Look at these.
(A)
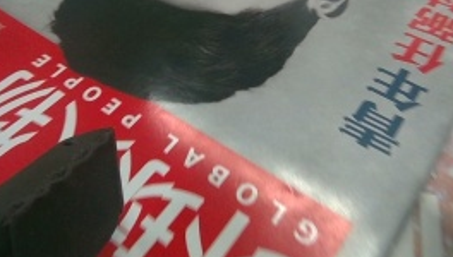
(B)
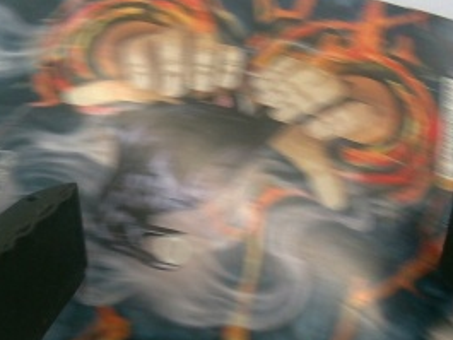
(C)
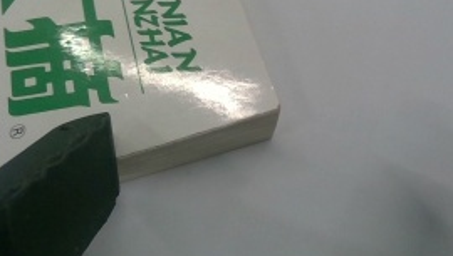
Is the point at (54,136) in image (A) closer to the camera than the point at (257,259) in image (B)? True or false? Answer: False
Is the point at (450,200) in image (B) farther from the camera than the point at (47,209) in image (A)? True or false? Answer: True
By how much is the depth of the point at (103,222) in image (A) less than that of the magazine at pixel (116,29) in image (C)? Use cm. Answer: 3.0cm
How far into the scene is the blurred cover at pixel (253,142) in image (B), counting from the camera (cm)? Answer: 10.8cm
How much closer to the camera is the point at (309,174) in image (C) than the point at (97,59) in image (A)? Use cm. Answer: 3.6cm
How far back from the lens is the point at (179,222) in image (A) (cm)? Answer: 10.7cm
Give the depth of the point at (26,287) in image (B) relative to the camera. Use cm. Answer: 6.4cm
